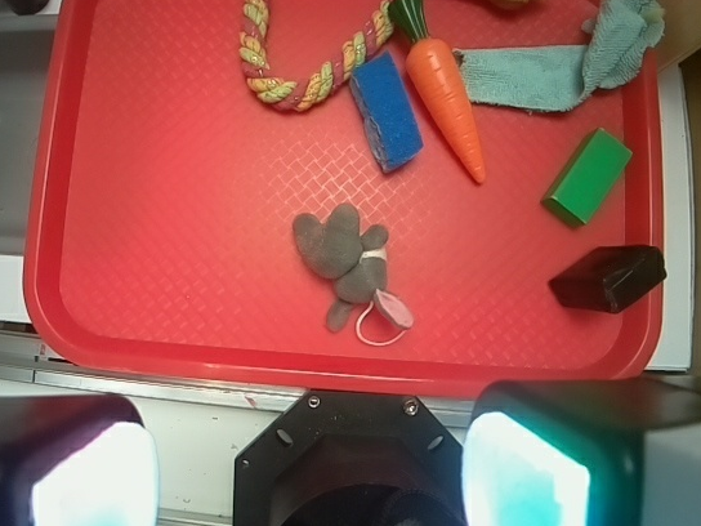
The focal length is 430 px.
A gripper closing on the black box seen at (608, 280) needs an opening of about 5.9 cm.
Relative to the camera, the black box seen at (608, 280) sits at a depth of 22.5 cm.
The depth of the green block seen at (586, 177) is 26.1 cm.
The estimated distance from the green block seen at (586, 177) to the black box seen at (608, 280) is 7.6 cm.
